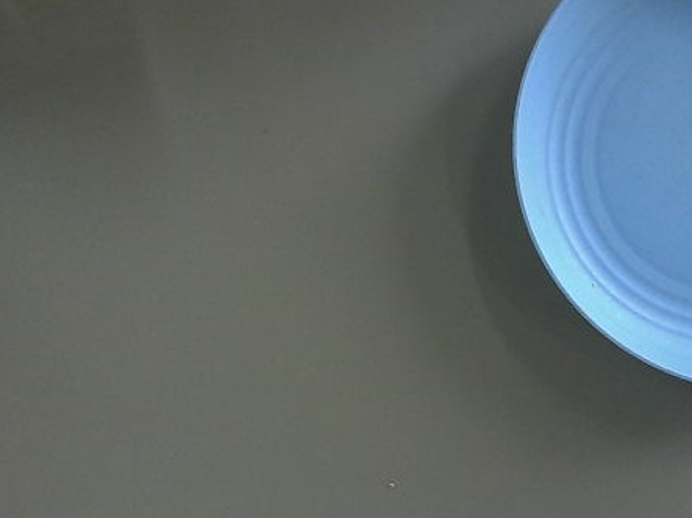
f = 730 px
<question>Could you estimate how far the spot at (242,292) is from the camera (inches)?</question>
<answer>14.2 inches</answer>
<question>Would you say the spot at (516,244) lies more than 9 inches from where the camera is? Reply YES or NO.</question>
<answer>YES</answer>
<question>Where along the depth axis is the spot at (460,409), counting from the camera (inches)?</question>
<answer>13.8 inches</answer>
